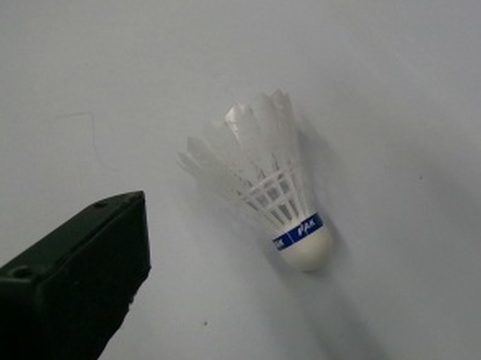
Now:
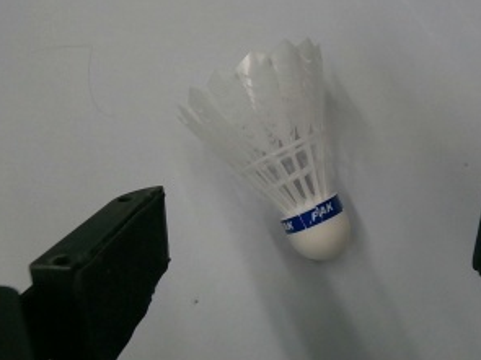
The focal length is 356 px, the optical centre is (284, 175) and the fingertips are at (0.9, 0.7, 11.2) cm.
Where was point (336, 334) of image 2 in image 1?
[332, 335]
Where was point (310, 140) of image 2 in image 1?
[290, 170]
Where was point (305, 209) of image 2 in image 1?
[291, 227]
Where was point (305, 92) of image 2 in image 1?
[281, 131]
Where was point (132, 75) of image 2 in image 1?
[132, 134]
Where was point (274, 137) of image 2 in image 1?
[260, 170]
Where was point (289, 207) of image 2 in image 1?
[278, 227]
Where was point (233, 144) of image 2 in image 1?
[227, 179]
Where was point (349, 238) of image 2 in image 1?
[332, 250]
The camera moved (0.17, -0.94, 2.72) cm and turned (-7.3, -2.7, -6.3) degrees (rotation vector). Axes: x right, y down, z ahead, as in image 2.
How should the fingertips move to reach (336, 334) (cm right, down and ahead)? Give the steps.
Match in image 1: (332, 335)
Lens distortion: small
With the camera's turn undone = (332, 335) rotated by (7.3, 2.7, 6.3) degrees = (332, 289)
Parallax in y = 289 - 334 = -45 px
Pixels from centre = 289 - 175 = 114 px
Depth = (focal length * move down - pixels from centre * move ahead) / parallax = (356 * (-0.94) - 114 * 2.72) / (-45) = (-334.64 - 310.08) / (-45) = -644.72 / (-45) = 14.3 cm
Right of the camera = (x - centre x) * depth / focal length = (336 - 284) * 14.3 / 356 = 2.1 cm
Down from the camera = (y - centre y) * depth / focal length = (334 - 175) * 14.3 / 356 = 6.4 cm
Offset = (right, down, depth) - fingertips = (2.1, 6.4, 14.3) - (0.9, 0.7, 11.2) = (1.2, 5.7, 3.1) cm
Between the fingers? no
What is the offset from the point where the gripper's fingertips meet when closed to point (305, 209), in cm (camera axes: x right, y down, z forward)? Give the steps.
Match in image 1: (291, 227)
Lens distortion: small
With the camera's turn undone = (291, 227) rotated by (7.3, 2.7, 6.3) degrees = (304, 183)
Parallax in y = 183 - 209 = -26 px
Pixels from centre = 183 - 175 = 8 px
Depth = (focal length * move down - pixels from centre * move ahead) / parallax = (356 * (-0.94) - 8 * 2.72) / (-26) = (-334.64 - 21.76) / (-26) = -356.4 / (-26) = 13.7 cm
Right of the camera = (x - centre x) * depth / focal length = (305 - 284) * 13.7 / 356 = 0.8 cm
Down from the camera = (y - centre y) * depth / focal length = (209 - 175) * 13.7 / 356 = 1.3 cm
Offset = (right, down, depth) - fingertips = (0.8, 1.3, 13.7) - (0.9, 0.7, 11.2) = (-0.1, 0.6, 2.5) cm
Between the fingers? no
